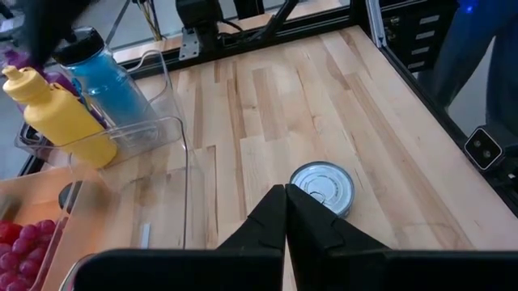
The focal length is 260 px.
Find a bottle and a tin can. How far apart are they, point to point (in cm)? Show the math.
Bottle: pixel (58, 116), depth ≈ 39.0 cm
Tin can: pixel (320, 178), depth ≈ 35.2 cm
Difference in the image plane ≈ 39.4 cm
Depth difference = 39.0 - 35.2 = 3.8 cm
Straight-line distance = √(difference in the image plane² + depth difference²) = √(39.4² + 3.8²) = 39.6 cm
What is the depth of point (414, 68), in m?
0.733
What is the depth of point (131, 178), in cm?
45.3
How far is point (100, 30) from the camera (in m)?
3.247
